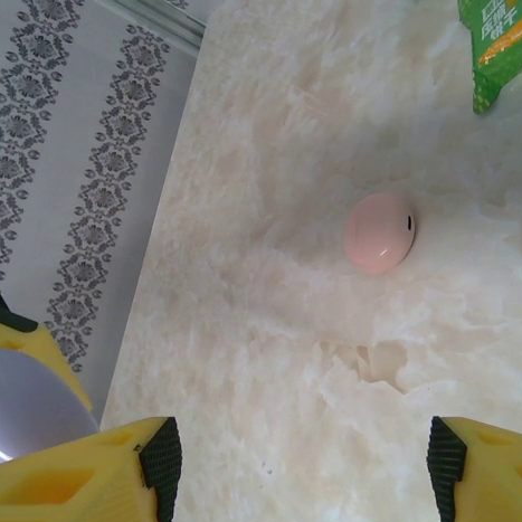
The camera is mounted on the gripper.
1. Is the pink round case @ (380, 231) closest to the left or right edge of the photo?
right
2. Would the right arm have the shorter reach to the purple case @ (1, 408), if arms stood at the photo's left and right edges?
no
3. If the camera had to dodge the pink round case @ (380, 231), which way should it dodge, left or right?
left
